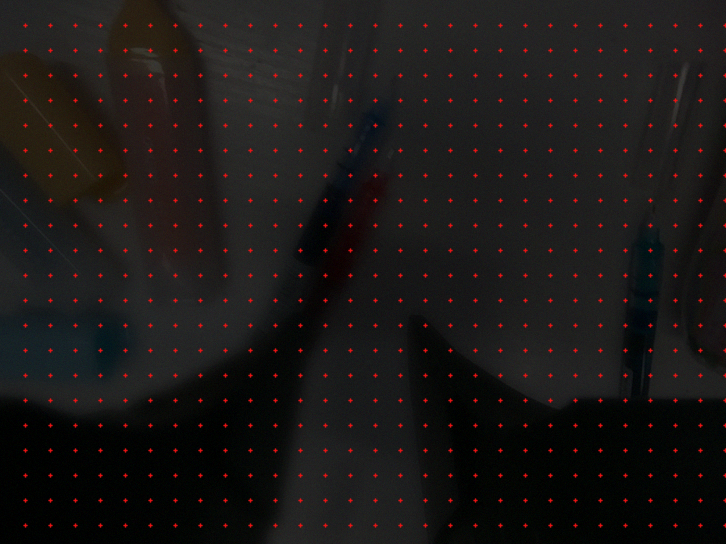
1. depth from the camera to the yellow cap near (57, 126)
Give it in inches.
About 4.9in
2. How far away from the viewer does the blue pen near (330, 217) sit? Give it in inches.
About 5.8in
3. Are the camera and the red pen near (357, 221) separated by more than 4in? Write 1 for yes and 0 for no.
1
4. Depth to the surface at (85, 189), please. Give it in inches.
About 5.2in
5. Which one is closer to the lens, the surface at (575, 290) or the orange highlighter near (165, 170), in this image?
The orange highlighter near (165, 170)
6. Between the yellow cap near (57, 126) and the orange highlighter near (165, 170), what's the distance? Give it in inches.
About 1.2in
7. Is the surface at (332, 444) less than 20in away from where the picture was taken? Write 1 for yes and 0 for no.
1
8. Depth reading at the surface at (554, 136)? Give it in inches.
About 5.8in
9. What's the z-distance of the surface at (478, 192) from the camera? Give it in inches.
About 6.0in
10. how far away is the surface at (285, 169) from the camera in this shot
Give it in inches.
About 5.8in
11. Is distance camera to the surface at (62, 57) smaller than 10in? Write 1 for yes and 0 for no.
1
